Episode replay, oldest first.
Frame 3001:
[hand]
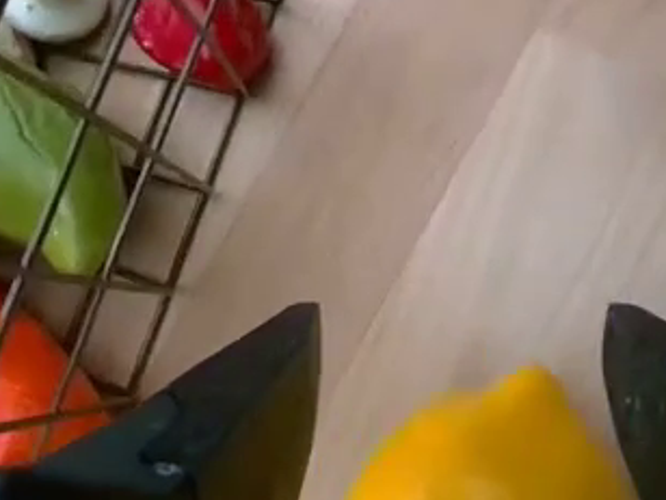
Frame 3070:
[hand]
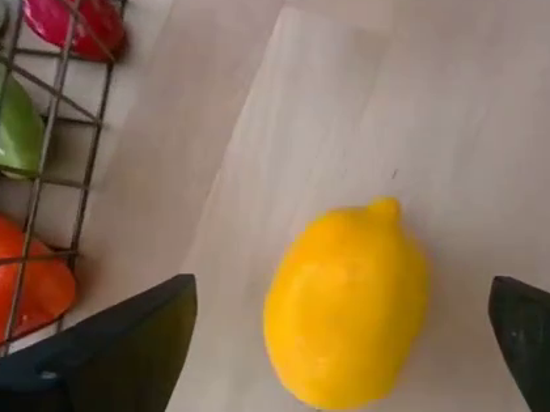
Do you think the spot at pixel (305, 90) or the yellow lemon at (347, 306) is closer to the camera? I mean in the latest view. That would be the yellow lemon at (347, 306).
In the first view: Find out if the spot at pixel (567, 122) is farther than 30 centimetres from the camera No
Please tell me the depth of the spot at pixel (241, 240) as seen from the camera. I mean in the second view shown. Roughly 17.0 centimetres from the viewpoint.
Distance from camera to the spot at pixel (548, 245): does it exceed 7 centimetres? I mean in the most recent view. Yes
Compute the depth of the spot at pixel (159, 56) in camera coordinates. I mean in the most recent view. About 18.7 centimetres from the camera.
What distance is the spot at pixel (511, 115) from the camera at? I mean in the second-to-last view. Looks like 16.2 centimetres.
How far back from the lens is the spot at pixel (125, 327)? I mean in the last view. Close to 7.6 centimetres.
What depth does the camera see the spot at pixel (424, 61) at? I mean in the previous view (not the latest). Maybe 17.2 centimetres.
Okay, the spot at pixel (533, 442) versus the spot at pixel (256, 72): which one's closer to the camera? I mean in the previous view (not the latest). The spot at pixel (533, 442) is closer.
